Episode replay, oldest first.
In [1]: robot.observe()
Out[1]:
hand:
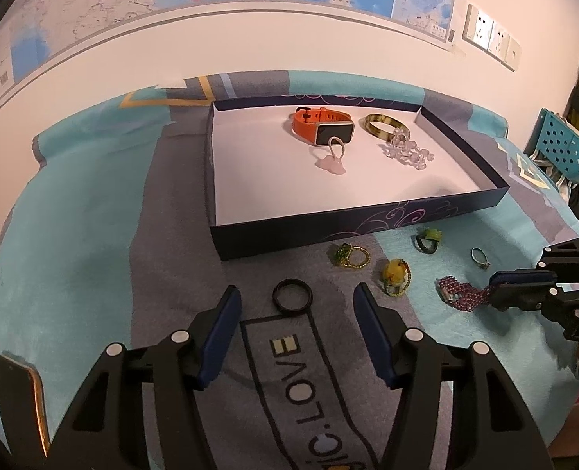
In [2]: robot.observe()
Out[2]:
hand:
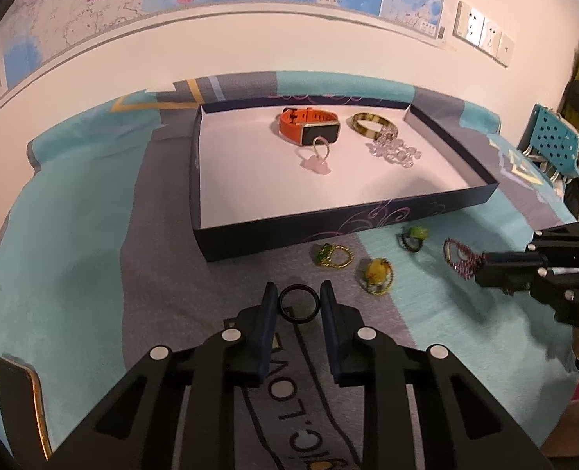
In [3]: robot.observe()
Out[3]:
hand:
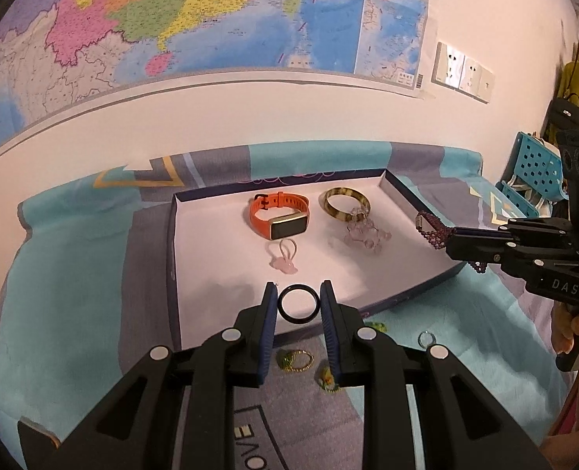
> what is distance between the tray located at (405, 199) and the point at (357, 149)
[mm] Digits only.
124
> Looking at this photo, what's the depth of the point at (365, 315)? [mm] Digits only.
185
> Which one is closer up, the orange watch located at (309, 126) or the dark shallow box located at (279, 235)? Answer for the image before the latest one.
dark shallow box
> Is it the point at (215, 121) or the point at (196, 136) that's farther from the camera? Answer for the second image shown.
point at (215, 121)
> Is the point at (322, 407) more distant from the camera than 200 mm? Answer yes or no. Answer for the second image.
No.
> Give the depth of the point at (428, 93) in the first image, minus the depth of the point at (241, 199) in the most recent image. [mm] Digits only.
49
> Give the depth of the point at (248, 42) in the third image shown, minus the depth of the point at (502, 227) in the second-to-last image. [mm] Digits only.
42
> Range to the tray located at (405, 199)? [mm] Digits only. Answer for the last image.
306
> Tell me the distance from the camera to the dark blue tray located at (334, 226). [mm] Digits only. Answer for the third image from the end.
145
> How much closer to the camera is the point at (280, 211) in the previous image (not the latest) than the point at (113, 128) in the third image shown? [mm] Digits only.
66
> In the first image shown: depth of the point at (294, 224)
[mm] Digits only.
134
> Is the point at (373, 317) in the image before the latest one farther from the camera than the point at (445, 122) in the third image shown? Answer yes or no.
No.
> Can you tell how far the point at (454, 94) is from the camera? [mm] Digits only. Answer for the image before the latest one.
367
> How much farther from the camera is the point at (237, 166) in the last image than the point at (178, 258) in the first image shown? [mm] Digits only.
185
